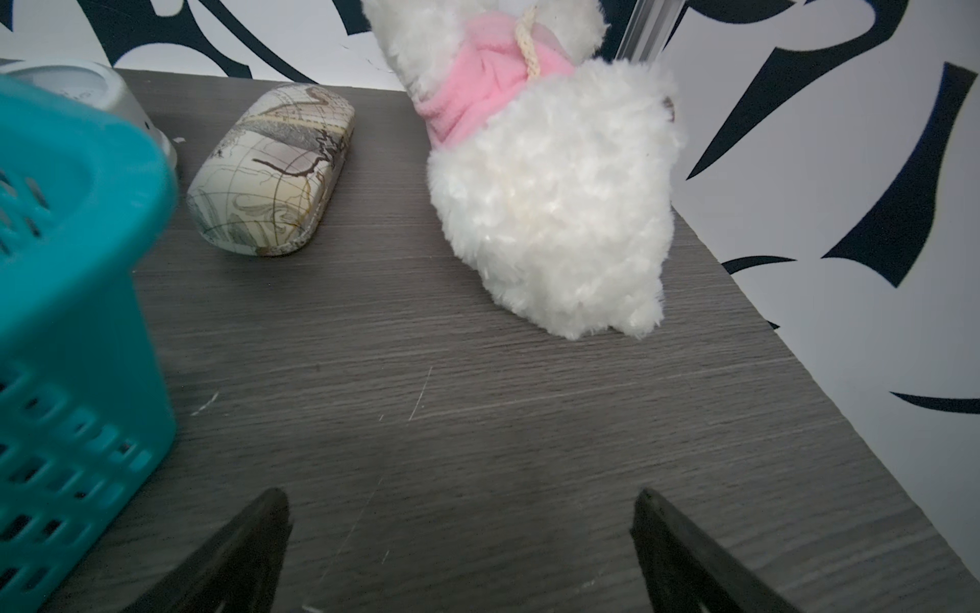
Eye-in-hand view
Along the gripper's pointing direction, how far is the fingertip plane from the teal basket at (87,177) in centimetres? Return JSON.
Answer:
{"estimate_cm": 1.7}
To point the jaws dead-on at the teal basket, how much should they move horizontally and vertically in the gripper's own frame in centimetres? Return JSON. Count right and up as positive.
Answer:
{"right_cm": -8.6, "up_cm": 7.8}
